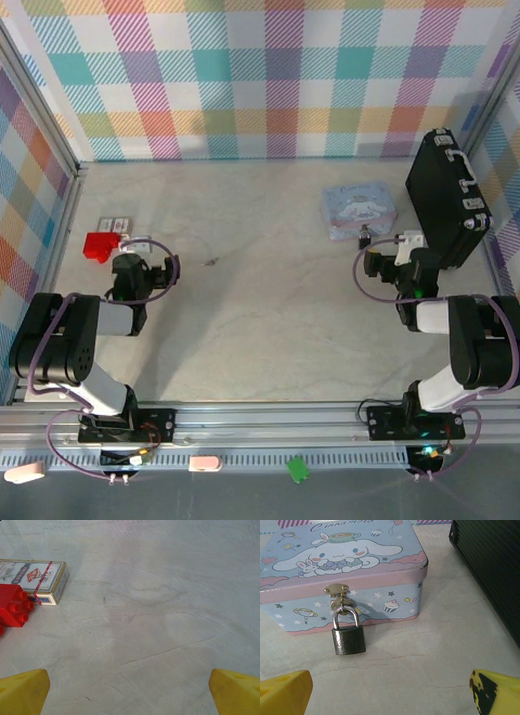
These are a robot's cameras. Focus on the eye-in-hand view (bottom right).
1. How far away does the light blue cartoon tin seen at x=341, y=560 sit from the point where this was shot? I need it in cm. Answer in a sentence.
The camera is separated from the light blue cartoon tin seen at x=341, y=560 by 15.4 cm.
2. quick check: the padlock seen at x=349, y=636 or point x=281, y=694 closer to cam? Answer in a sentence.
The padlock seen at x=349, y=636 and point x=281, y=694 differ in depth, and the closer of them is point x=281, y=694.
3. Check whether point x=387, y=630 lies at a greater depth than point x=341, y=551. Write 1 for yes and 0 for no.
1
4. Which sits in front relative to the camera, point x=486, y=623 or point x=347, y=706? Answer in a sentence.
From the camera's viewpoint, the closer of point x=486, y=623 and point x=347, y=706 is point x=347, y=706.
